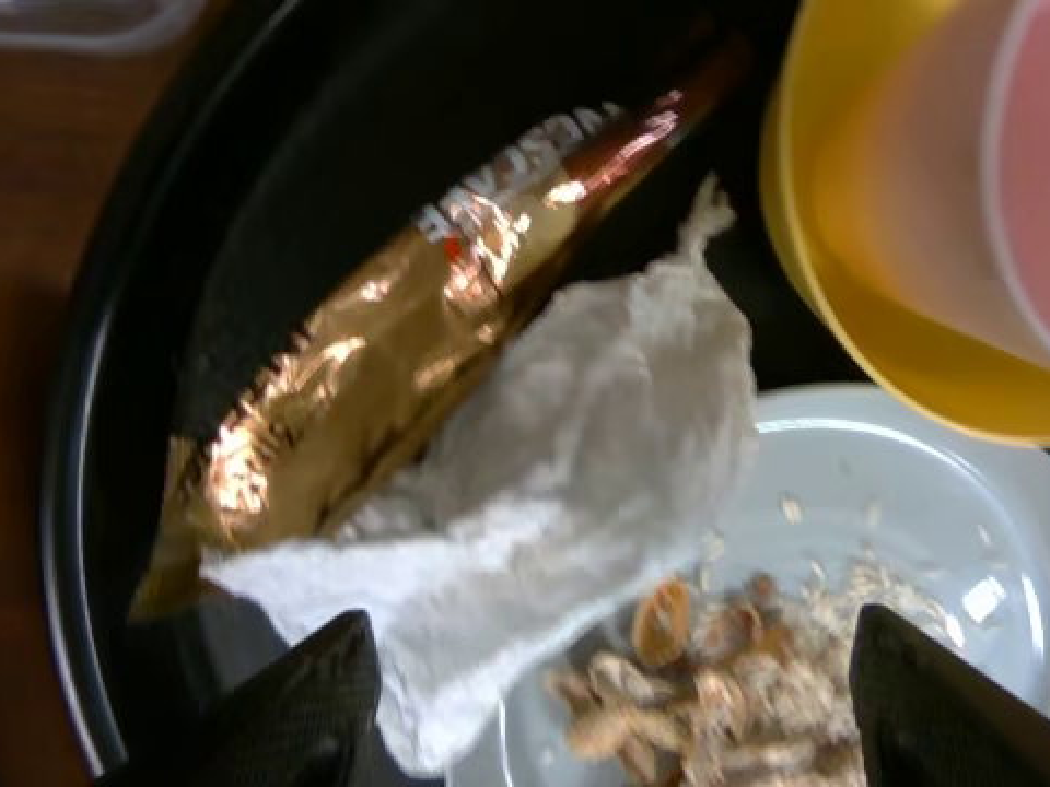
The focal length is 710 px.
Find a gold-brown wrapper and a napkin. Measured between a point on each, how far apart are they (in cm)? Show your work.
Gold-brown wrapper: at (340, 414), depth ≈ 15.1 cm
Napkin: at (554, 506), depth ≈ 13.5 cm
Difference across the image ≈ 5.0 cm
Depth difference = 15.1 - 13.5 = 1.6 cm
Total distance = √(difference across the image² + depth difference²) = √(5.0² + 1.6²) = 5.2 cm
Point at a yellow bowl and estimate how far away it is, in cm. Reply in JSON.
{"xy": [992, 394], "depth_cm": 14.3}
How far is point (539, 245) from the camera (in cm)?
15.8
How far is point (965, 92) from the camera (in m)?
0.09
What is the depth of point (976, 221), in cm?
9.5
